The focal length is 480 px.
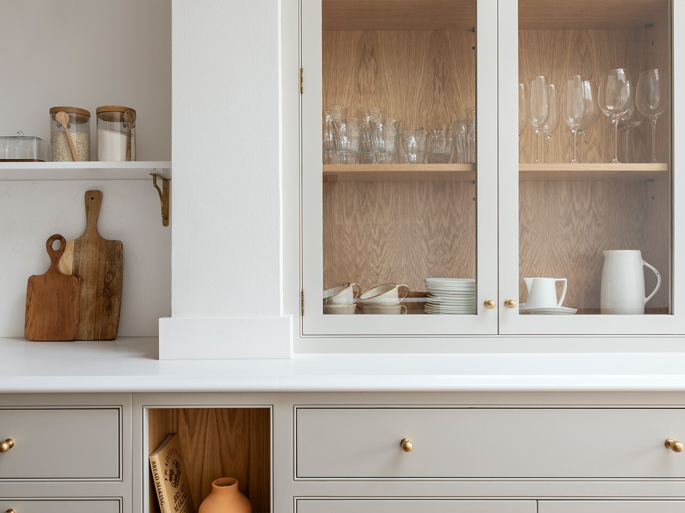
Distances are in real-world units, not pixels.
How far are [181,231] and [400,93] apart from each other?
2.19 feet

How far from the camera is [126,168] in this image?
135cm

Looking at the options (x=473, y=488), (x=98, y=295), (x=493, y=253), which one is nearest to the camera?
(x=473, y=488)

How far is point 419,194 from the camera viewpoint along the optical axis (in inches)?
49.6

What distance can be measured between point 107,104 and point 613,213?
5.14ft

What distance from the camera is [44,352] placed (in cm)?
132

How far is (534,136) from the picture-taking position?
1260mm

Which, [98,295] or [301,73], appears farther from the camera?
[98,295]

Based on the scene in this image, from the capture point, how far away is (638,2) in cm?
126

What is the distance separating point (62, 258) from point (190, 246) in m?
0.64

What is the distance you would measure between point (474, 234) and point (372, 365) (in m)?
0.43

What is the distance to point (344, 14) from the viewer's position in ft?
4.17

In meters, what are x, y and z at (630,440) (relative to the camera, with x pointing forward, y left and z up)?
(1.02, -0.62, -0.40)

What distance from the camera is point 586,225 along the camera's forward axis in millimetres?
1245

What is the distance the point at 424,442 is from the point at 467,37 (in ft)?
3.32

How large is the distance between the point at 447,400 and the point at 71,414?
82 centimetres

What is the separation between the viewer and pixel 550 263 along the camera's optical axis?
124 centimetres

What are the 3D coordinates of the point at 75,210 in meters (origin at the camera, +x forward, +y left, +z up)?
(1.59, 0.88, 0.15)

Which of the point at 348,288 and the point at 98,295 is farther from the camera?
the point at 98,295

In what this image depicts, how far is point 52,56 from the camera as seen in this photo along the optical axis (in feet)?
5.23

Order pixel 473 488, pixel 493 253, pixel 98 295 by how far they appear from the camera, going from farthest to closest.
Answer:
pixel 98 295 > pixel 493 253 > pixel 473 488

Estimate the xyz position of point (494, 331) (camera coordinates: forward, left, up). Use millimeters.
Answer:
(1242, -397, -196)

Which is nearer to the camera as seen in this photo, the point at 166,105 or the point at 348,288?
the point at 348,288
